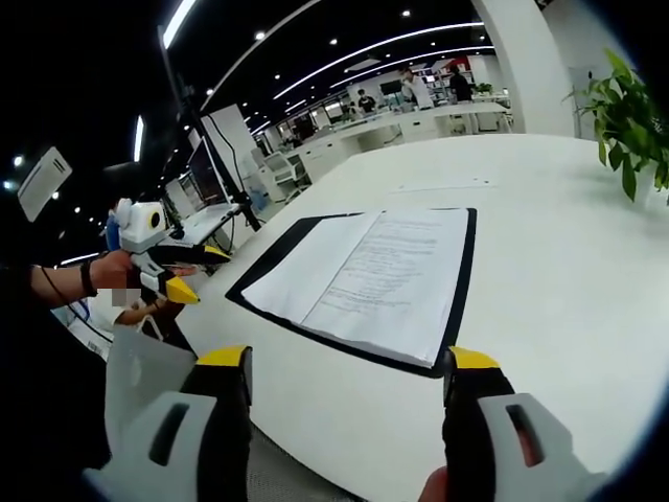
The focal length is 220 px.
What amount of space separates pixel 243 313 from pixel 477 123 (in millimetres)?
5093

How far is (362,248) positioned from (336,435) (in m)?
0.297

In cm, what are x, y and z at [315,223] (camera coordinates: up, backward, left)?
(8.7, -58.5, 7.4)

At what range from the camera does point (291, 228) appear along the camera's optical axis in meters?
0.629

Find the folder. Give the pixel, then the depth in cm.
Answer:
(277,263), 49.1 cm

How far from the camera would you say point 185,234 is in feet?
2.324

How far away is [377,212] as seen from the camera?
476mm

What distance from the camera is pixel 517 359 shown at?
15.0cm

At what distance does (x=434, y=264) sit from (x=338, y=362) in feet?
0.598

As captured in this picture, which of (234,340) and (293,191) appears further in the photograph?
(293,191)

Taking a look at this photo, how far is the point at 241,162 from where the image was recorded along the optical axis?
382.2 cm

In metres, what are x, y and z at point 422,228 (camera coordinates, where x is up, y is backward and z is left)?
(0.047, -0.366, -0.139)

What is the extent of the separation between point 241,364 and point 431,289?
0.238 m

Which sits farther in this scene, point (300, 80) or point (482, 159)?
point (300, 80)

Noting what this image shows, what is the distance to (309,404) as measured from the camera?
206 millimetres

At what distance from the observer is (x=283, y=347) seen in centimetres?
28.9

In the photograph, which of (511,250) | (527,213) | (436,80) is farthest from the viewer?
(436,80)

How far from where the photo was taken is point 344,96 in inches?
189.02
